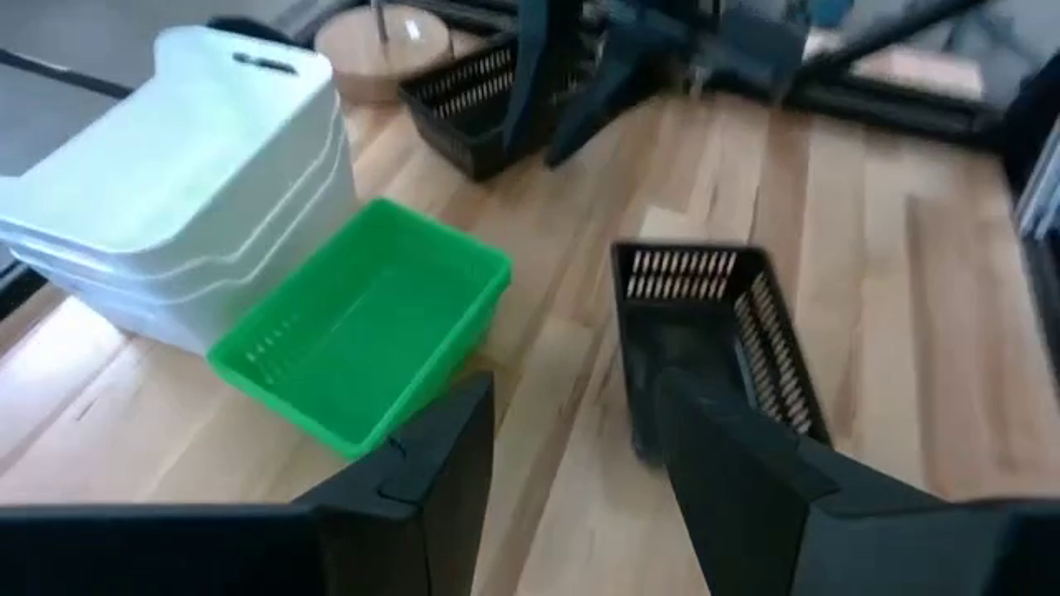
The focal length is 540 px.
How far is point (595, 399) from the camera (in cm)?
37.3
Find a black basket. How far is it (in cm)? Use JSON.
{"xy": [704, 323], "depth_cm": 41.6}
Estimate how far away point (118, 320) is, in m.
0.374
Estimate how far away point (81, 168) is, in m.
0.354
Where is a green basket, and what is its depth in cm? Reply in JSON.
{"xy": [348, 348], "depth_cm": 38.4}
